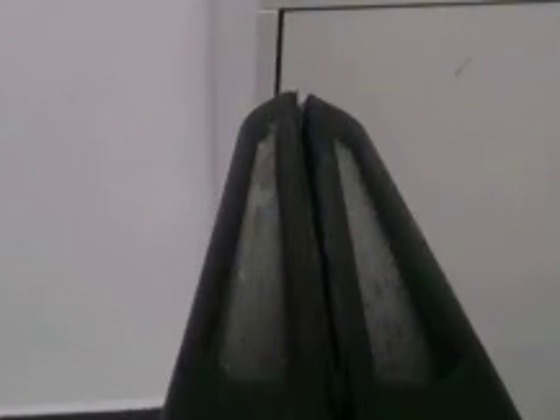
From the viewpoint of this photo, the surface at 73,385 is 87.0cm away.
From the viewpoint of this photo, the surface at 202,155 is 69.1cm away.
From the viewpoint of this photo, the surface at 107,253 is 75.2cm away.
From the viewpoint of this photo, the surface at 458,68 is 35.6cm away.
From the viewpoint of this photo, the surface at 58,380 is 86.3cm away.
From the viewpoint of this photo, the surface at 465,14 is 33.8cm away.
